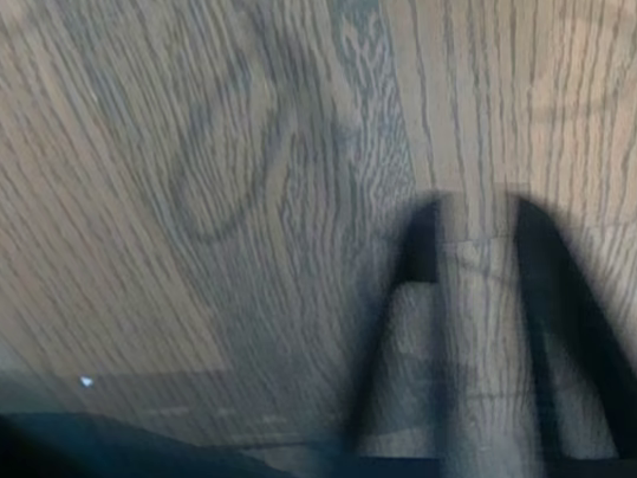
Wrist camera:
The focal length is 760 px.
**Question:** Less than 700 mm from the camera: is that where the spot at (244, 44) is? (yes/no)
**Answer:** yes

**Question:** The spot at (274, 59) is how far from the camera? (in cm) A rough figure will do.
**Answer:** 31

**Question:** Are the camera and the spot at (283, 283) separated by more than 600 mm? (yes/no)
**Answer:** no

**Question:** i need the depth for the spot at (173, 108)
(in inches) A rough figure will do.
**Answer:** 13

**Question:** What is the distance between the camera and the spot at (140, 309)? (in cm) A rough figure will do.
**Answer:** 43

